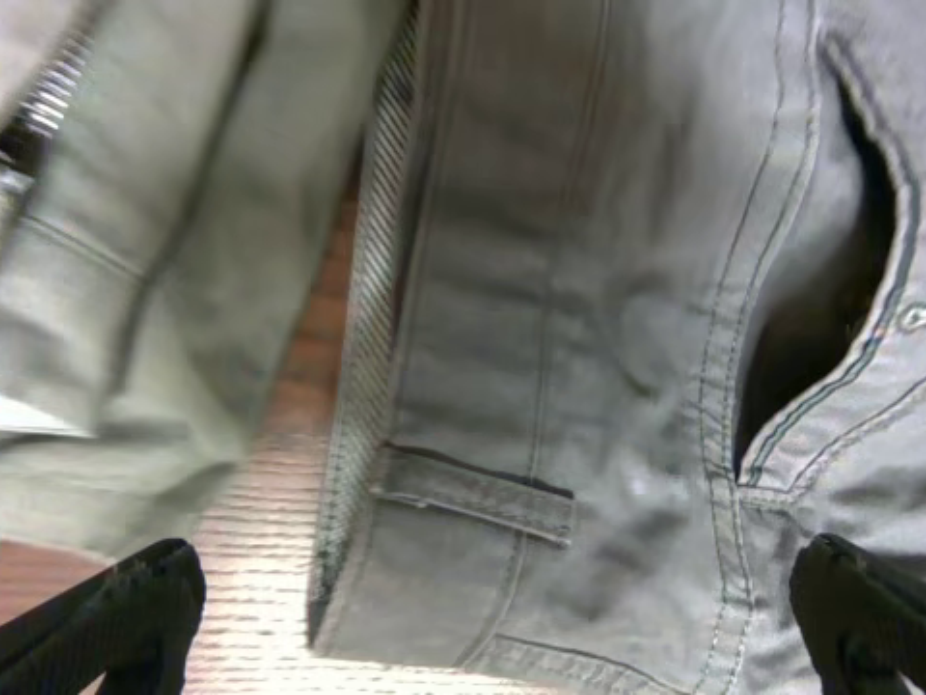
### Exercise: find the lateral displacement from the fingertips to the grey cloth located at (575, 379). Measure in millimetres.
22 mm right, approximately.

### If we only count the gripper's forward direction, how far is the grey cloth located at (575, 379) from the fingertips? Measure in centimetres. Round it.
9 cm or so.

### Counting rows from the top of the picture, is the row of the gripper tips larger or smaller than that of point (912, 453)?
The row number is larger for the gripper tips.

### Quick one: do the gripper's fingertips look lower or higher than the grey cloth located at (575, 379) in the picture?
The gripper's fingertips are lower in the picture.

